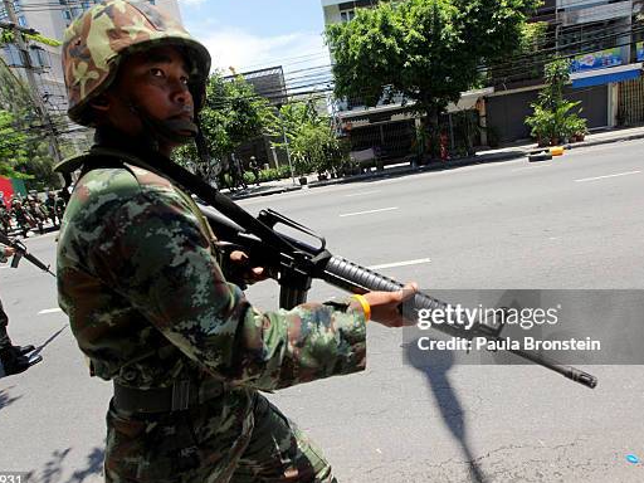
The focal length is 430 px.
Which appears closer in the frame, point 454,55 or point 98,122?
point 98,122

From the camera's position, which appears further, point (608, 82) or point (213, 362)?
point (608, 82)

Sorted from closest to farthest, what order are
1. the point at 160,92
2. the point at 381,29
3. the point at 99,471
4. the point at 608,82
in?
the point at 160,92 < the point at 99,471 < the point at 381,29 < the point at 608,82

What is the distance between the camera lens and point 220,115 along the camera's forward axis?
1714 cm

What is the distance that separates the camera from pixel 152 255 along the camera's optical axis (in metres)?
0.88

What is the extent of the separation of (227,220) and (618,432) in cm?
205

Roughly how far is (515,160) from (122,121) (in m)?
14.8

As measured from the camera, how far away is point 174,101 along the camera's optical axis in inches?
42.7

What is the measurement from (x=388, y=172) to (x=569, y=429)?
50.4 ft

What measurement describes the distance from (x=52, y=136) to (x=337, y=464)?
16.7m

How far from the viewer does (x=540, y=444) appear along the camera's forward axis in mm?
1993

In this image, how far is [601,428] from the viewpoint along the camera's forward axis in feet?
6.68

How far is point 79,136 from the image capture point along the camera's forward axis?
1713 inches

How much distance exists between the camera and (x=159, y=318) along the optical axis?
3.03 feet

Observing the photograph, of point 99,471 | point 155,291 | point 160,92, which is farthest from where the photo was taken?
point 99,471

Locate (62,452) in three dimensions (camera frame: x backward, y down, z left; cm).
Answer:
(-255, 123, 151)

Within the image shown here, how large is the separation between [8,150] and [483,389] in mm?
17887

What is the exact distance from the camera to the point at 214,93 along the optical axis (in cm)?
1725

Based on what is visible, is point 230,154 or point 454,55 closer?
point 454,55

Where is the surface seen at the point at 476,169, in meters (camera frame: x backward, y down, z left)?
(-13.01, -2.20, -4.70)

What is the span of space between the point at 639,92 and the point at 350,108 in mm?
13764

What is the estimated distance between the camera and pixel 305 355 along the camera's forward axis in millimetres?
1018

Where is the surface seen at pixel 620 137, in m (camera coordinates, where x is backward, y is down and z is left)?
(-15.40, -3.78, -10.87)
